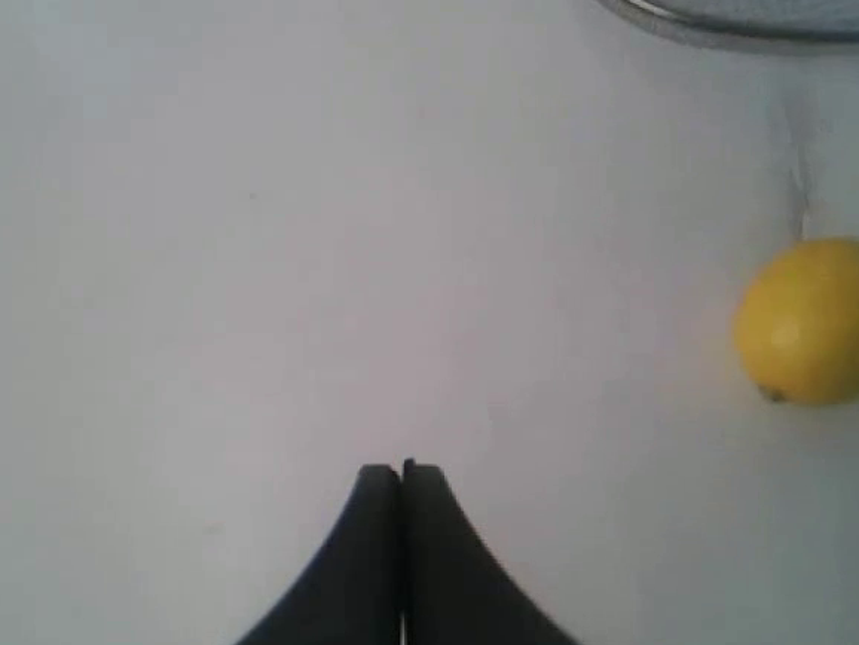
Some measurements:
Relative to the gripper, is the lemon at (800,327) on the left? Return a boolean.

false

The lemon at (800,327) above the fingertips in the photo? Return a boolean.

true

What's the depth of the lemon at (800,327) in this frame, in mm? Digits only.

243

